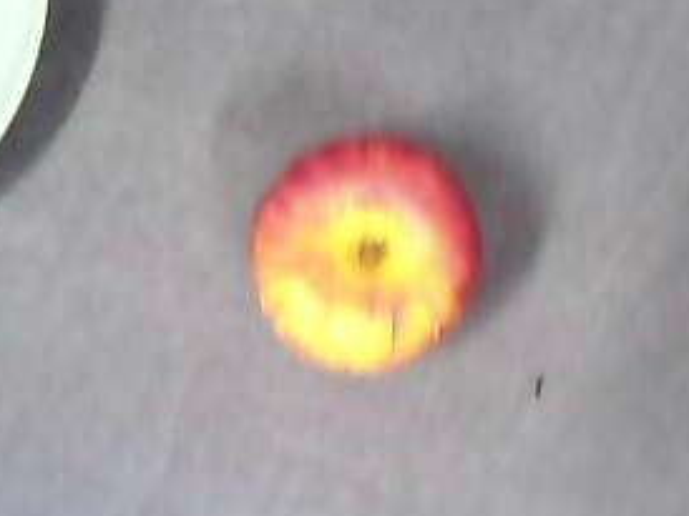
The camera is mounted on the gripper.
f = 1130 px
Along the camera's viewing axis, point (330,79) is 401 millimetres out.
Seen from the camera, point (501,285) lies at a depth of 380 millimetres.
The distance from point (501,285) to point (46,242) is 159 millimetres.
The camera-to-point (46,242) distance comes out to 400 millimetres.
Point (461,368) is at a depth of 376 millimetres.
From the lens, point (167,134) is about 403 millimetres away.
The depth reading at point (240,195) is 396 millimetres.
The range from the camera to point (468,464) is 369 millimetres.
